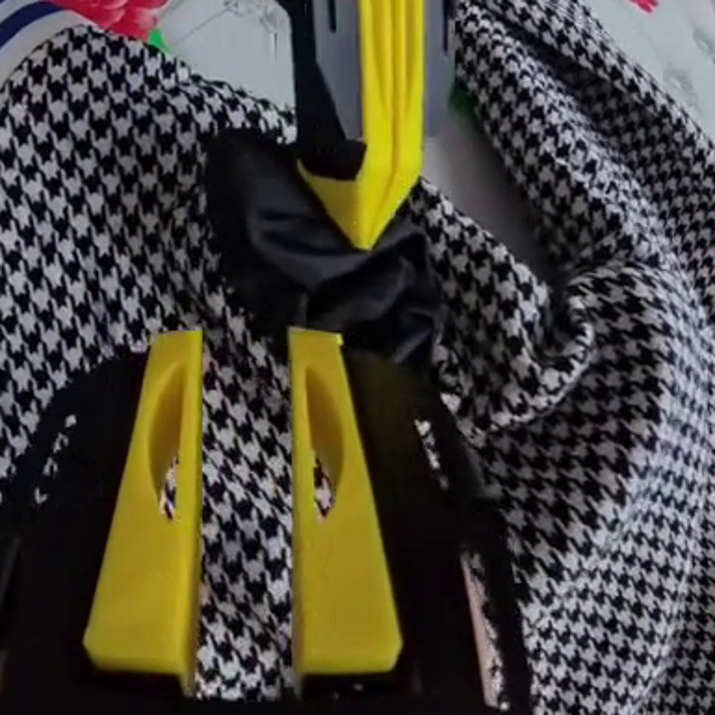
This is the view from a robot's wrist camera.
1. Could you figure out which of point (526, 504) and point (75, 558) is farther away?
Point (526, 504)
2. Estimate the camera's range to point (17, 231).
About 172 millimetres
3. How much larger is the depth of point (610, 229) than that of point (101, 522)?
About 161 millimetres
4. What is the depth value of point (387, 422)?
About 96 millimetres
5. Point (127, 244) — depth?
About 189 millimetres
